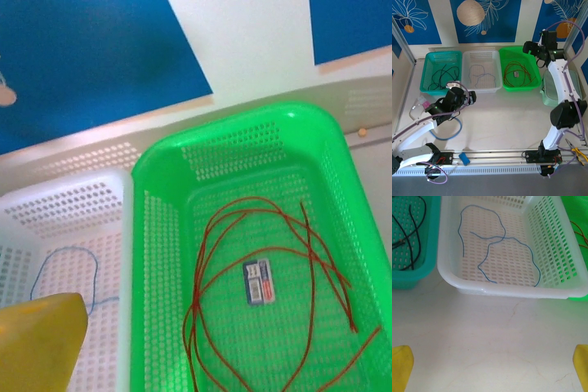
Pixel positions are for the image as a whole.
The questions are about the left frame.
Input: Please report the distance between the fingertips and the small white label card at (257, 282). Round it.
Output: 32 centimeters
